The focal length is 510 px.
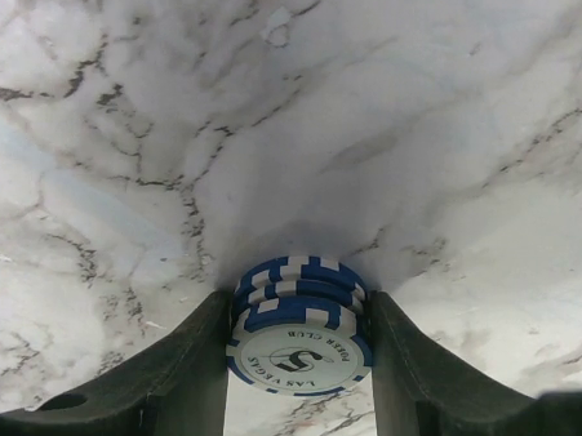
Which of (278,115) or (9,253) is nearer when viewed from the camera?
(278,115)

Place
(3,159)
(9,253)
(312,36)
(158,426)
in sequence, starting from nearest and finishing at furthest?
(158,426) < (312,36) < (3,159) < (9,253)

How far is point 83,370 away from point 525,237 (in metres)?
0.152

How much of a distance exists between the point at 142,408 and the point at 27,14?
0.242ft

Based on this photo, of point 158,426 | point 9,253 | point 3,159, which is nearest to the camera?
point 158,426

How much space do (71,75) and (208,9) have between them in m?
0.032

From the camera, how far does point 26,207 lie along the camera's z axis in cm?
12.9

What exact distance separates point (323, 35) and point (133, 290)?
0.093 meters

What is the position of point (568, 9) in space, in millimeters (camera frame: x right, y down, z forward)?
(52, -39, 92)

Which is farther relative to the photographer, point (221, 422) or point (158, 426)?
point (221, 422)

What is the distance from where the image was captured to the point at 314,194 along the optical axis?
0.406 ft

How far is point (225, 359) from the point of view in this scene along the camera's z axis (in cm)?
13.1

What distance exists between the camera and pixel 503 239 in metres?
0.133

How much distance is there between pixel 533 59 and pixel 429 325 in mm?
90

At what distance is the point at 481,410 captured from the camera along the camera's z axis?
0.062m

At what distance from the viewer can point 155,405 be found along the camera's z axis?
0.251 ft

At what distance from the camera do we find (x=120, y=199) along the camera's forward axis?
126mm

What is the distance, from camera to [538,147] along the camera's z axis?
0.370 feet

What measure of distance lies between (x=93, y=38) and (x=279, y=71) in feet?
0.117

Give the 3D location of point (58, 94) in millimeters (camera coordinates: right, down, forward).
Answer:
(-47, -25, 108)

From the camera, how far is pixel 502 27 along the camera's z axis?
3.73 inches

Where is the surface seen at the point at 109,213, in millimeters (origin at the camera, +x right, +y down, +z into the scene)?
(-45, -1, 130)

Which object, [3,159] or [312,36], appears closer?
[312,36]
